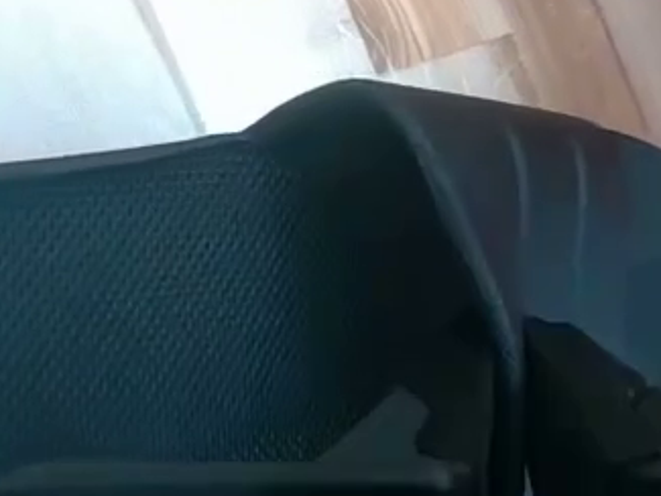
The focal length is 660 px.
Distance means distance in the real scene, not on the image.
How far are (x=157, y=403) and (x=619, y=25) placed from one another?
163 millimetres

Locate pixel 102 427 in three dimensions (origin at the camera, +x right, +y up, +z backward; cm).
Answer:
(-3.7, -3.0, -11.8)

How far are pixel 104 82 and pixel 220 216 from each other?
41mm

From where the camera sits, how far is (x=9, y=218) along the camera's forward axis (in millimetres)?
113

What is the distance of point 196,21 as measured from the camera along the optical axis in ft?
0.490

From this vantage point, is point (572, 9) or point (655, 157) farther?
point (572, 9)

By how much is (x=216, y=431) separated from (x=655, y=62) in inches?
6.45

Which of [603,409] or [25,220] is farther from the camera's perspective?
[25,220]

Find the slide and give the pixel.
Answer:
(399, 230)

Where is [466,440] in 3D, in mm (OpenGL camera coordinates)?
(13, -18, -61)

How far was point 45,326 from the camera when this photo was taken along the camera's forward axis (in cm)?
11.5

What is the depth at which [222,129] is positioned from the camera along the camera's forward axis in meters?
0.150

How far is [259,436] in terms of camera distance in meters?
0.131

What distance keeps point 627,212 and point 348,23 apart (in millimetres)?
82

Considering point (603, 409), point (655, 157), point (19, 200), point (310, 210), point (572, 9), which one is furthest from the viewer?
point (572, 9)

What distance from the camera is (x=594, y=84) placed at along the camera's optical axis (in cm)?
18.2

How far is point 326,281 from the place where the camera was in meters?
0.135

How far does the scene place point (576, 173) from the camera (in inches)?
5.49
